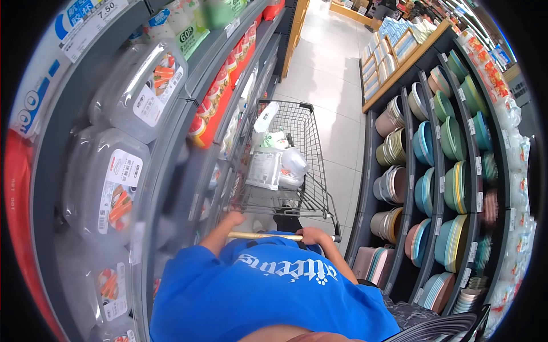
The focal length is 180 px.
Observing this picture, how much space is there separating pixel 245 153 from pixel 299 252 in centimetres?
97.5

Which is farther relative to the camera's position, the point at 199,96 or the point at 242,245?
the point at 242,245

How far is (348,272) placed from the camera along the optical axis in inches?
18.63

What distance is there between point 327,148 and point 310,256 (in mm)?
1582

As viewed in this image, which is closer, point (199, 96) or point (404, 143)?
point (199, 96)

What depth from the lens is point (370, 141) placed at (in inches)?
68.89

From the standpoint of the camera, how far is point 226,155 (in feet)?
2.979

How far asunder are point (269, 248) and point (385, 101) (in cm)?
194.8

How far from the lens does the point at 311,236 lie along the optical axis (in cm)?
62.2

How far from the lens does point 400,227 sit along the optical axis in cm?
102.0

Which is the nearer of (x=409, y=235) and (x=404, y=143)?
(x=409, y=235)

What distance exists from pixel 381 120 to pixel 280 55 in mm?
1322

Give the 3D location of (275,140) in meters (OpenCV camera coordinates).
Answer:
(0.019, -0.266, 1.241)

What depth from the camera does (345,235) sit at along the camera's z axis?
5.496 ft

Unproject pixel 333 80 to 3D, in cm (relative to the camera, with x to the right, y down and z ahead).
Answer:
(84.9, -136.1, 208.5)

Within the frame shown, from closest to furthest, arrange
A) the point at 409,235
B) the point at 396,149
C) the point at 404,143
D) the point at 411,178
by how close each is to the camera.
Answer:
the point at 409,235 → the point at 411,178 → the point at 404,143 → the point at 396,149

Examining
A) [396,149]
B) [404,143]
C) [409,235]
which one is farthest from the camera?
[396,149]

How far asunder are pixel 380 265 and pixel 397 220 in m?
0.397

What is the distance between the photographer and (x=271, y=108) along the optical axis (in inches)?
40.88

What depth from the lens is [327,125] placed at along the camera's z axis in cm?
186.6

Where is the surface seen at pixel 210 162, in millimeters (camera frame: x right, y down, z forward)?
(-236, -59, 647)

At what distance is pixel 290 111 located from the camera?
1.168 m

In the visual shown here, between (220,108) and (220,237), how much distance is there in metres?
0.475
